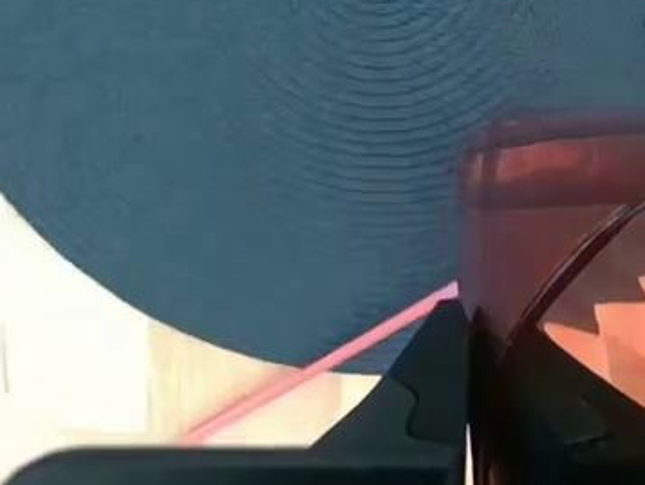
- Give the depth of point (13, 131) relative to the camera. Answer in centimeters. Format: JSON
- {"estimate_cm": 28.4}
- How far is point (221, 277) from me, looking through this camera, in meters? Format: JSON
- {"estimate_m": 0.294}
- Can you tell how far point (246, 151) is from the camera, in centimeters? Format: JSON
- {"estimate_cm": 27.9}
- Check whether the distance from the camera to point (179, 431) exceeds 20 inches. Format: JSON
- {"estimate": false}
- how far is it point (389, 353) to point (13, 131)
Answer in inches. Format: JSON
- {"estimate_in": 8.1}
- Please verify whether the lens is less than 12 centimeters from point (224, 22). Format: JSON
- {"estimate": false}
